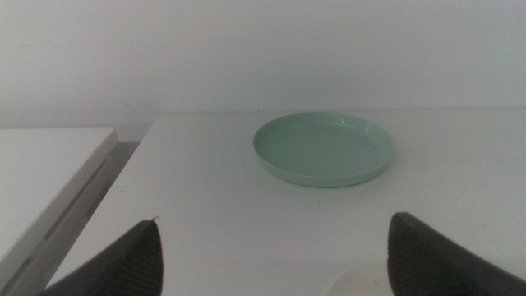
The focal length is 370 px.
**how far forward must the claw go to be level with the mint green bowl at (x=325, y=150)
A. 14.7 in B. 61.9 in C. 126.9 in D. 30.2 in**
A

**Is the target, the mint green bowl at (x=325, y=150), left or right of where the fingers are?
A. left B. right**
B

